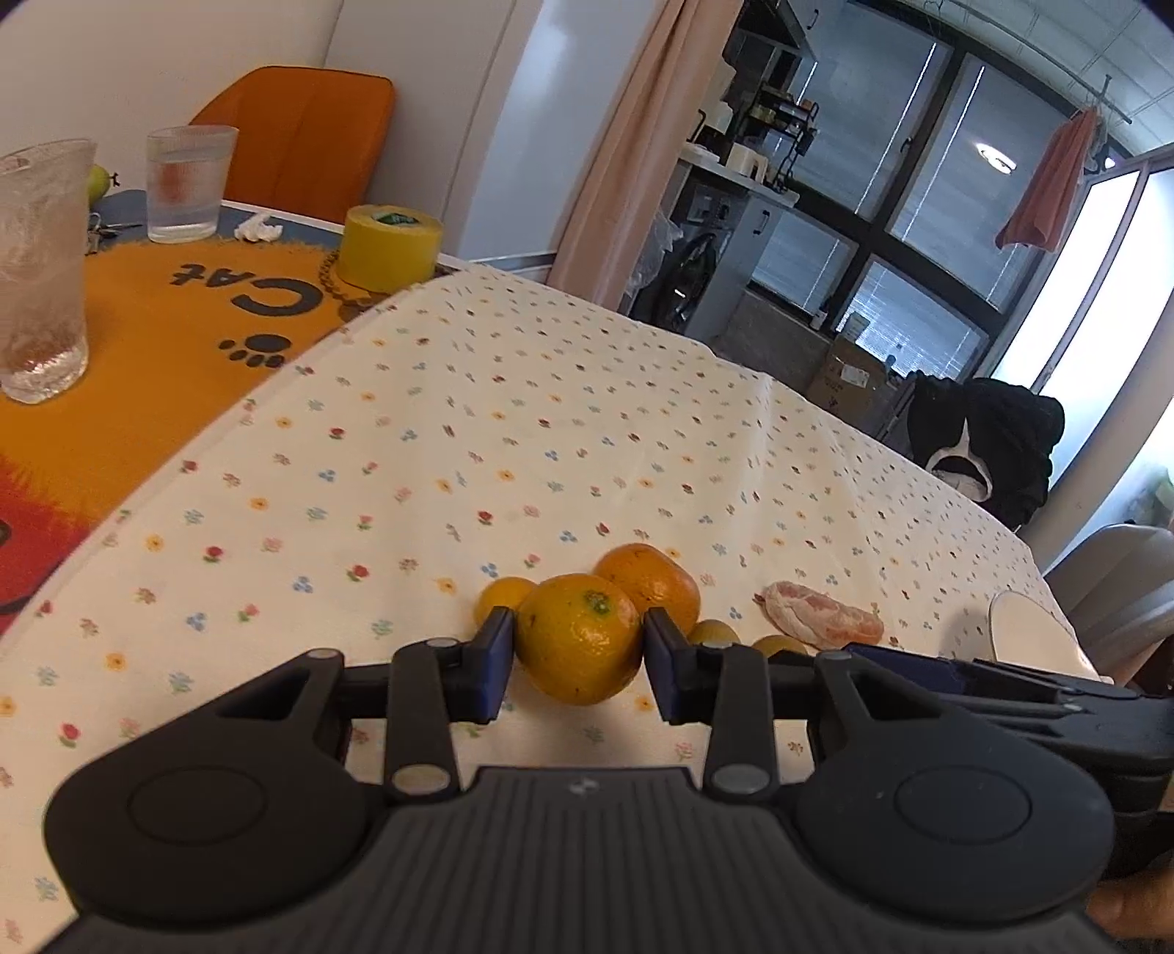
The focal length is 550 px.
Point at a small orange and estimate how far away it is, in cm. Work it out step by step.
Location: (642, 571)
Opposite edges: (614, 549), (696, 621)
Apparent size = √((696 - 614)² + (621 - 549)²) = 109 px
Real size ≈ 4.2 cm
Distance = focal length × real size / apparent size = 550 × 4.2 / 109 = 21.2 cm
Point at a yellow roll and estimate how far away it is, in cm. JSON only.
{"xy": [389, 249], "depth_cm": 35.5}
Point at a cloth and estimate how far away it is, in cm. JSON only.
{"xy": [486, 425], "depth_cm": 28.6}
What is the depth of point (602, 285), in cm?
120.8
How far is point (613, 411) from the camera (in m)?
0.347
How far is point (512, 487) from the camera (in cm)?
25.7
